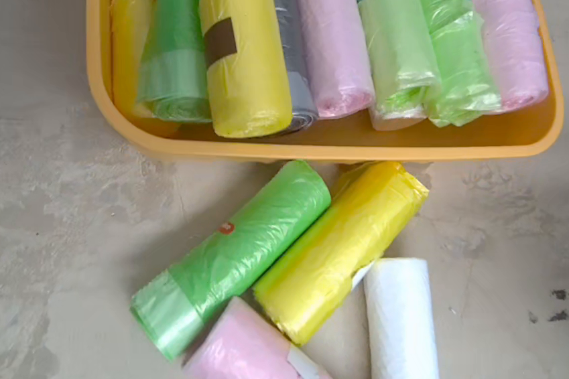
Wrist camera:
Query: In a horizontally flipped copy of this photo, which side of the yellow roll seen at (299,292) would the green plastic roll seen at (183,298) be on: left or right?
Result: Right
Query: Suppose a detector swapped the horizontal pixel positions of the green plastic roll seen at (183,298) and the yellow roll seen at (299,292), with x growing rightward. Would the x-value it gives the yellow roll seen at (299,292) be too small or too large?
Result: Too small
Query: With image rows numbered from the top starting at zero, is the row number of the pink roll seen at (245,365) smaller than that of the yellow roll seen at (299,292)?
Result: No
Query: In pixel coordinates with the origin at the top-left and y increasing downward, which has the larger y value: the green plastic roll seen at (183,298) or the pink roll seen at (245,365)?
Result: The pink roll
